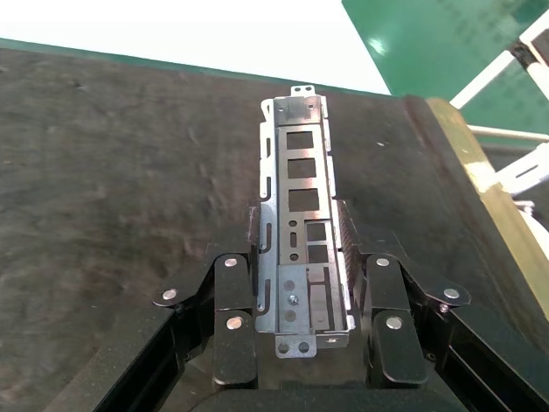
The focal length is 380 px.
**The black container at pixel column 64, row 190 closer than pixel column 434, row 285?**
no

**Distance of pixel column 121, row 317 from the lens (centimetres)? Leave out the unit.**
15.3

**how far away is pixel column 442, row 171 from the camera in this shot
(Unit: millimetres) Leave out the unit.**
299

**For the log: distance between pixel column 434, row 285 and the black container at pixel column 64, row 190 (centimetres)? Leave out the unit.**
15.7

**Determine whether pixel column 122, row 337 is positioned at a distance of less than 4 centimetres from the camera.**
no

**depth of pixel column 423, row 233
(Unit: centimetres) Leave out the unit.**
25.9

